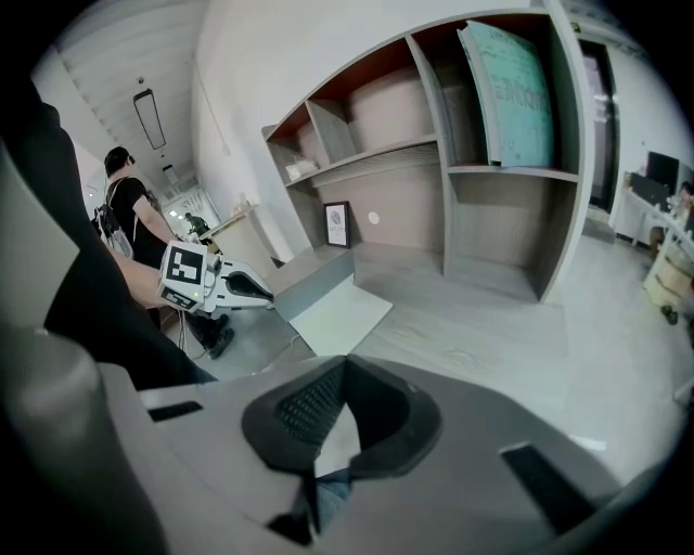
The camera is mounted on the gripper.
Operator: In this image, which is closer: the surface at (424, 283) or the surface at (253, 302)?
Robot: The surface at (253, 302).
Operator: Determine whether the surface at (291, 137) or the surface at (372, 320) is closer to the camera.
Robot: The surface at (372, 320).
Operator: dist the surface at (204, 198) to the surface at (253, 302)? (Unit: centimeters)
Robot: Approx. 560.7 cm.
